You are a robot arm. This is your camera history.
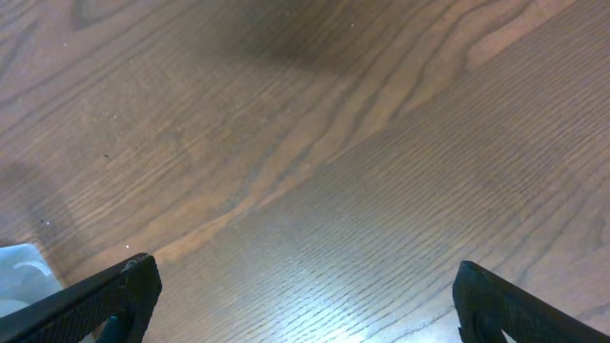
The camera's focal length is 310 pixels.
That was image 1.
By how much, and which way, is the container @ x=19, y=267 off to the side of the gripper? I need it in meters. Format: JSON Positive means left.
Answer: {"left_m": 0.287}
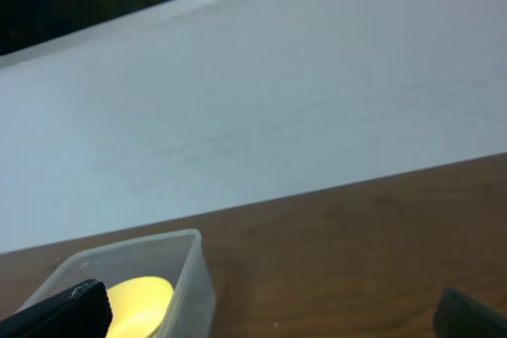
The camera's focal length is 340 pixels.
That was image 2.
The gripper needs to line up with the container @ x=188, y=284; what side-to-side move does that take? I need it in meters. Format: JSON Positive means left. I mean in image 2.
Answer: {"left_m": 0.080}
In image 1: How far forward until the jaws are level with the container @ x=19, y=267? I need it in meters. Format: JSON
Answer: {"estimate_m": 0.167}
